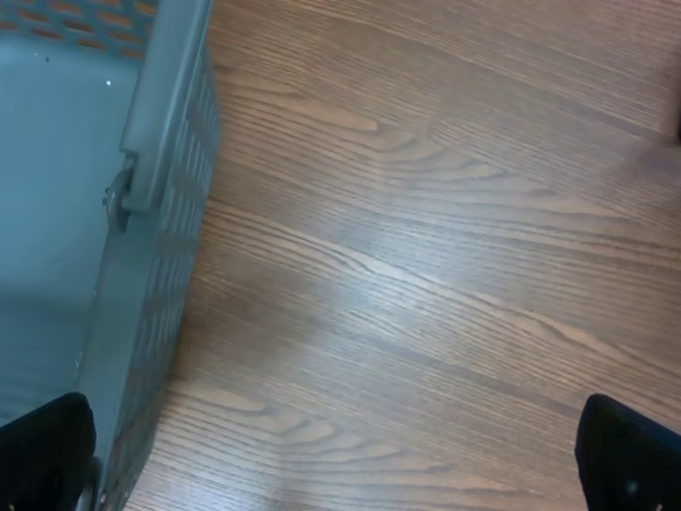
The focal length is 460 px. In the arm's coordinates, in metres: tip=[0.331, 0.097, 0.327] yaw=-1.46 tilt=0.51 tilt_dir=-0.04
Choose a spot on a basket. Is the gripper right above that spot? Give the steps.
Basket: at (47, 112)
Going straight down, the gripper lands at: (296, 309)
Error right in the picture ≈ -0.223 m
Error up in the picture ≈ 0.172 m
Picture right, in the arm's axes = (cos(yaw), sin(yaw)) = (cos(-1.46), sin(-1.46)) = (0.111, -0.994)
Picture up, in the arm's axes = (-sin(yaw), cos(yaw)) = (0.994, 0.111)
Move = error right × picture right + error up × picture up = -0.223 × (0.111, -0.994) + 0.172 × (0.994, 0.111) = (0.146, 0.241) m
New position = tip + move = (0.331, 0.097) + (0.146, 0.241) = (0.477, 0.338) m
Length of the move = √(0.146² + 0.241²) = 0.282 m
Lined up (within 0.02 m)? 0.282 ≥ 0.02, so no
